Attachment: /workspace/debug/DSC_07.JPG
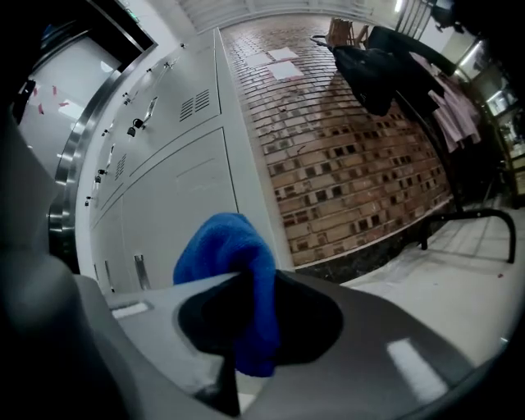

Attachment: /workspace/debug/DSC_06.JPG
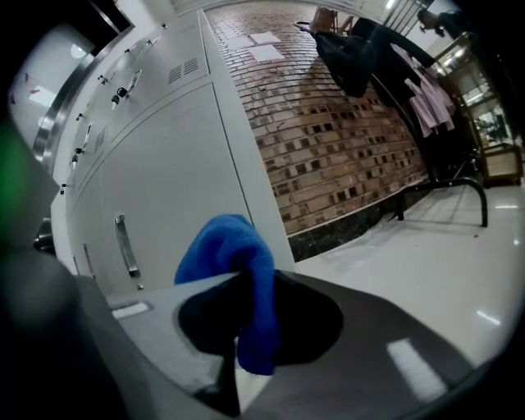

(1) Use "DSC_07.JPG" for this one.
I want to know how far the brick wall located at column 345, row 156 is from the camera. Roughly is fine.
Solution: The depth is 52 cm.
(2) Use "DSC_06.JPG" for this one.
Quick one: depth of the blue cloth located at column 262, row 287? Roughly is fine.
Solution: Roughly 9 cm from the viewpoint.
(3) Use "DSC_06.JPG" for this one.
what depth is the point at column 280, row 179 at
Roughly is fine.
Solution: Maybe 56 cm.
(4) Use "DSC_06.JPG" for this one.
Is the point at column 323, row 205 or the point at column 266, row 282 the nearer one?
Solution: Pretty sure it's the point at column 266, row 282.
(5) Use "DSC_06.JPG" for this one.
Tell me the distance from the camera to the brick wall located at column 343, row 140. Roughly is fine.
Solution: Close to 55 cm.
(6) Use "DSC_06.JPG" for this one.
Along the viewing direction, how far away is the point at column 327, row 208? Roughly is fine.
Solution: I'd say 56 cm.
